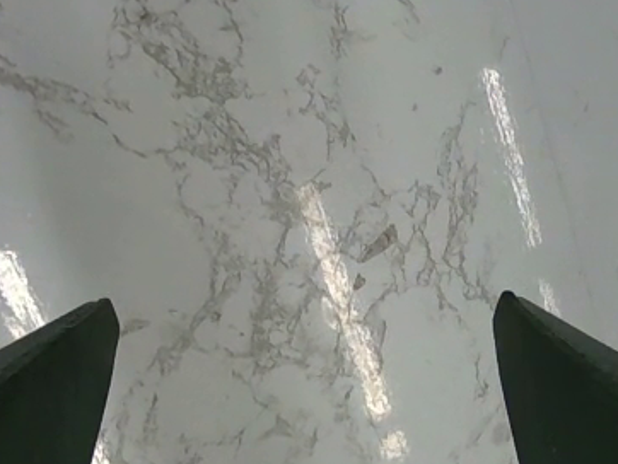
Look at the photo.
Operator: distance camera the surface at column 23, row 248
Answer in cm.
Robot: Somewhere near 28.8 centimeters.
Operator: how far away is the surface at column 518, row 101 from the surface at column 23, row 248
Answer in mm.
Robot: It comes to 256 millimeters.
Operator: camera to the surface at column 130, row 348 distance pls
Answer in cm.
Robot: Looks like 30.6 centimeters.
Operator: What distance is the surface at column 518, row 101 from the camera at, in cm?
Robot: 35.5 centimeters from the camera.
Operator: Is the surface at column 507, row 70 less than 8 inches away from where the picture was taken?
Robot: no
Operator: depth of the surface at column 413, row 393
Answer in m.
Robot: Close to 0.354 meters.
